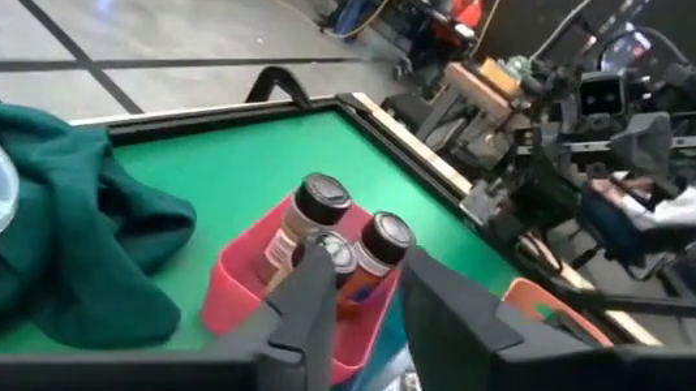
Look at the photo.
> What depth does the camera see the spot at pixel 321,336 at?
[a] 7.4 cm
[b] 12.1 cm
a
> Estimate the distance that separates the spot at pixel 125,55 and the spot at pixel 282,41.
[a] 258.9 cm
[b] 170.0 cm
b
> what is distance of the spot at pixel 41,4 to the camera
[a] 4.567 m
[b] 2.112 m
b
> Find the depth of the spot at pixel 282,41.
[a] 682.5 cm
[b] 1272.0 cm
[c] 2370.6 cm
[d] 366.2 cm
d
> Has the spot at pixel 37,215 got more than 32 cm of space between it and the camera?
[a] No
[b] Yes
a
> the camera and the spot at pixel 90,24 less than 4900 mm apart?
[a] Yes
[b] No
a
